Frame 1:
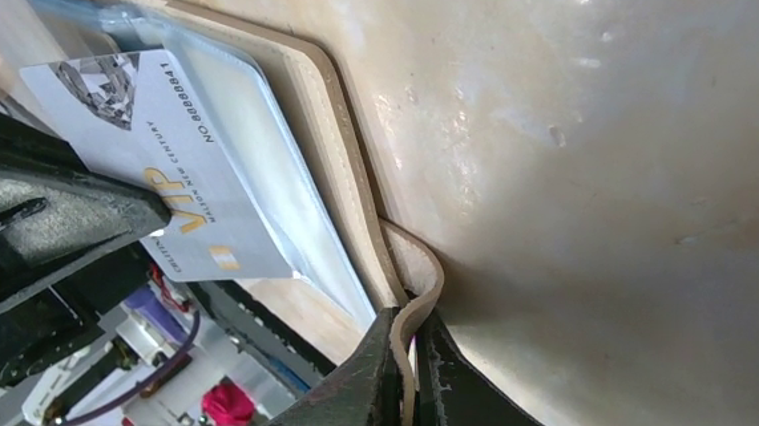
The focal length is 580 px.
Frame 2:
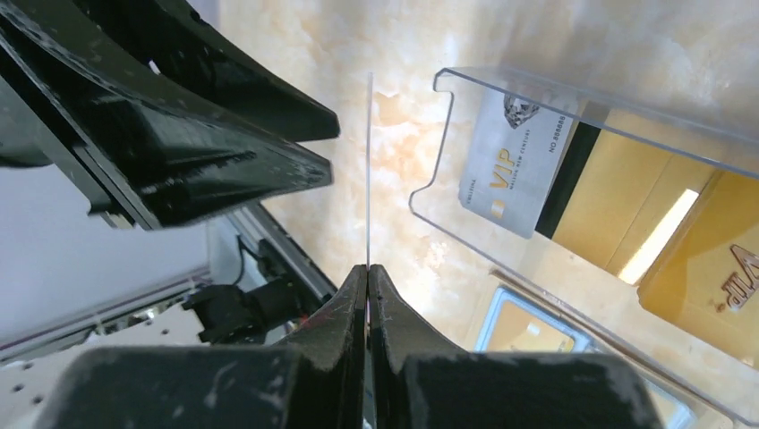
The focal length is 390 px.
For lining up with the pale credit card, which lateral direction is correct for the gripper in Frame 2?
right

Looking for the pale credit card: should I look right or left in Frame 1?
left

